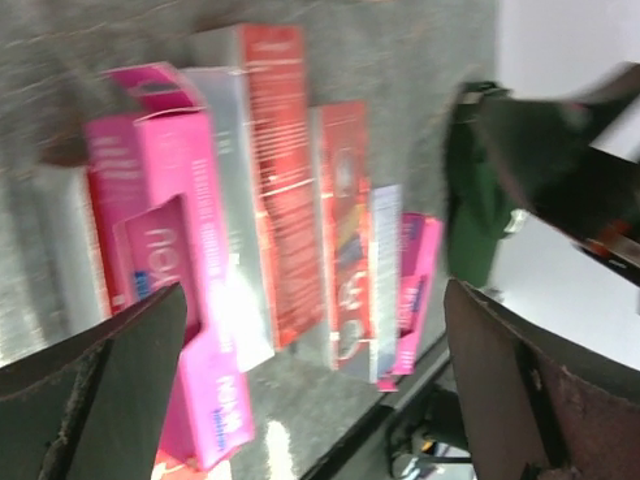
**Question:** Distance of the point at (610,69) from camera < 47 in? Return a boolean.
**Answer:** True

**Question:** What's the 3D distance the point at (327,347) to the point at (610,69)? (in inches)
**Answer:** 22.8 in.

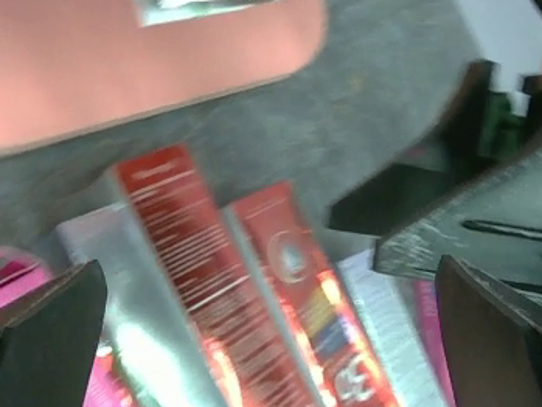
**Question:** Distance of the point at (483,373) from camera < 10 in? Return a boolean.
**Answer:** True

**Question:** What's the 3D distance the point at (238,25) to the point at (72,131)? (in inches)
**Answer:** 6.7 in.

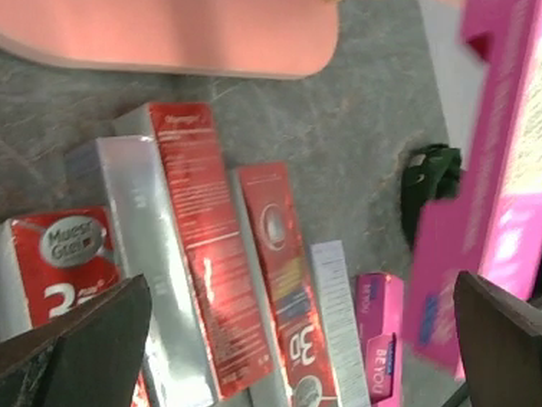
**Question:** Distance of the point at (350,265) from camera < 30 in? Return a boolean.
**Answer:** True

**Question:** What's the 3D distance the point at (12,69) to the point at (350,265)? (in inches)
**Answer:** 13.8 in.

